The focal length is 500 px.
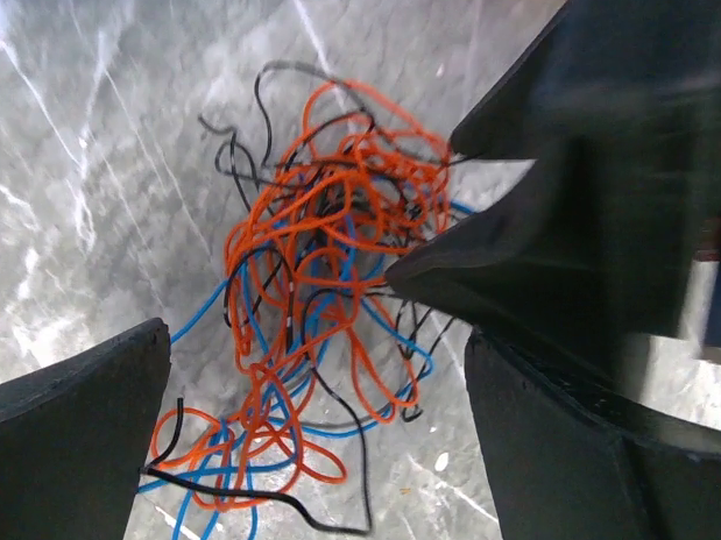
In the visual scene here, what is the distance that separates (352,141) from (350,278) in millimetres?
57

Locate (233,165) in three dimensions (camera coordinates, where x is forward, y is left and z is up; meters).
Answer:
(0.195, 0.050, 0.041)

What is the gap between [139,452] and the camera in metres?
0.121

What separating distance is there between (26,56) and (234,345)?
12.8 centimetres

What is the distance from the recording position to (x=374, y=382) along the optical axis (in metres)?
0.212

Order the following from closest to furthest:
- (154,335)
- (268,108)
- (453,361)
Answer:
(154,335) → (268,108) → (453,361)

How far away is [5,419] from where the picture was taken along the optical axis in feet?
0.238

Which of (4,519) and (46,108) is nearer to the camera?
(4,519)

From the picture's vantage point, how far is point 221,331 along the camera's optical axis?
193 millimetres

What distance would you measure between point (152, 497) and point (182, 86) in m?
0.157

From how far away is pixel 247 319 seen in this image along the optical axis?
195 millimetres

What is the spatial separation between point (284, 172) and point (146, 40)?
0.071m

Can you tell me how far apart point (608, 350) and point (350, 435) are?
125 millimetres

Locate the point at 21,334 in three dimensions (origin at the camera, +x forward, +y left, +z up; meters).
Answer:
(0.171, 0.120, -0.023)

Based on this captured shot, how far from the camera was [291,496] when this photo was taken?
201 mm

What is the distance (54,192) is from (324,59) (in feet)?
0.380

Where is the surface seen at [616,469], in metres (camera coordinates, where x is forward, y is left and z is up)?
(0.068, -0.034, -0.027)

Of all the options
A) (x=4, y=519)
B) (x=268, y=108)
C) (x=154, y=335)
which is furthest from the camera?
(x=268, y=108)

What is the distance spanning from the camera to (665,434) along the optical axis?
2.86 inches

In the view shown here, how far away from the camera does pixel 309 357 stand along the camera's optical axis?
20.3cm

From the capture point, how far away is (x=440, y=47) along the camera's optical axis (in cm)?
22.3

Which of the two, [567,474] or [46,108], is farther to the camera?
[46,108]

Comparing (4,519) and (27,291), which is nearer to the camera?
(4,519)
